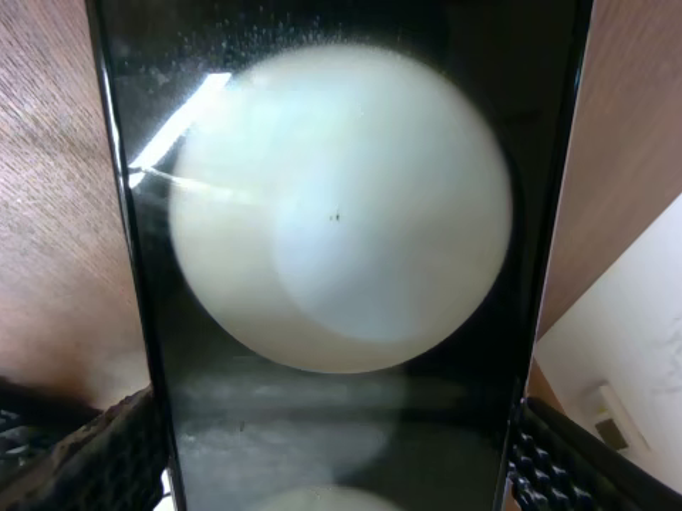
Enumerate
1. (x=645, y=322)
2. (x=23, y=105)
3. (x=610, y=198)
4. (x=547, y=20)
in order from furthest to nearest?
(x=645, y=322) > (x=610, y=198) > (x=23, y=105) > (x=547, y=20)

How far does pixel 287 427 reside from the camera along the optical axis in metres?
0.093

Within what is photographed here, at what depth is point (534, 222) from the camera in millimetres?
77

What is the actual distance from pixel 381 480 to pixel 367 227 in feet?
0.186

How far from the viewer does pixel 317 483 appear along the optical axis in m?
0.098

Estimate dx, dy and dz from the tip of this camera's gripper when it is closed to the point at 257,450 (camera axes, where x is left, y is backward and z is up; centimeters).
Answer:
(1.8, 0.0, -0.6)

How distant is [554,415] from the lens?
0.272 feet

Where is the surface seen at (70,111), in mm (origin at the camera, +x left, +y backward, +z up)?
(123, -209, 65)

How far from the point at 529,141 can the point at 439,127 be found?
0.048 feet

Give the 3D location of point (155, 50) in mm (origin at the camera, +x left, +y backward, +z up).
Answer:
(27, -68, 30)

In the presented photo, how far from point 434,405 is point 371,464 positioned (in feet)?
0.064

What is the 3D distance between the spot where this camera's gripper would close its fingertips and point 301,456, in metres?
0.011

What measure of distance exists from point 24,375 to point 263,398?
41.2 cm

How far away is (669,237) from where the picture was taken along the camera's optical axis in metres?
0.572

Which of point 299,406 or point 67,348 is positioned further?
point 67,348

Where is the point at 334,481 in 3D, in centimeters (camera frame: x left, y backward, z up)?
(0.1, -9.8, -4.8)

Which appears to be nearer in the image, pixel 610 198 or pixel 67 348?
pixel 67 348

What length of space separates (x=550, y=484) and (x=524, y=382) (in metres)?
0.018

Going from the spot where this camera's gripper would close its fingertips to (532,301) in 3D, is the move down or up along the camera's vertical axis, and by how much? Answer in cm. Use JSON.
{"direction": "up", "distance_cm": 2.6}

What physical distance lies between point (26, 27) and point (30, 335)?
257 millimetres

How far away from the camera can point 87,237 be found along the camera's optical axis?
28.1 centimetres

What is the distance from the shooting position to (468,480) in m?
0.098

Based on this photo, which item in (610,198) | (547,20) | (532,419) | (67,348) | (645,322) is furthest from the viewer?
(645,322)

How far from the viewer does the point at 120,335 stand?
395 millimetres

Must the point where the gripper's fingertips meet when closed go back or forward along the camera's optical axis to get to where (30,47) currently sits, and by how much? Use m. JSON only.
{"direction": "forward", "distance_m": 0.086}

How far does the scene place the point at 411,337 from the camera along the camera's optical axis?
8.4 cm

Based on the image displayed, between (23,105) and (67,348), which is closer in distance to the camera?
(23,105)
